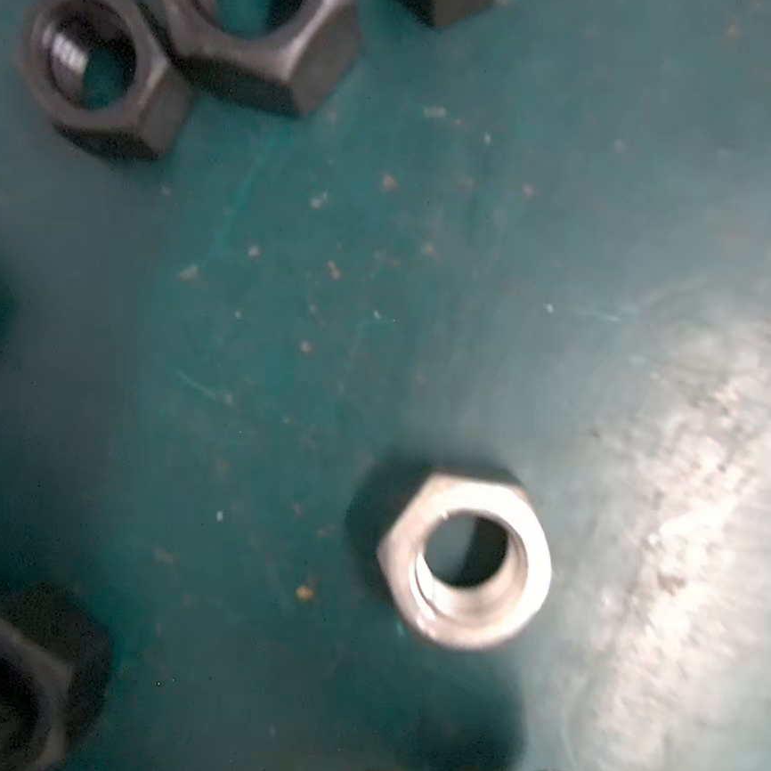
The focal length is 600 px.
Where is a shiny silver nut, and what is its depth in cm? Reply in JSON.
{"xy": [464, 619], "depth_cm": 9.0}
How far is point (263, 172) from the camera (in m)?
0.085
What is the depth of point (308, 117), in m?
0.084
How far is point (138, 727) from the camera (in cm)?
9.7
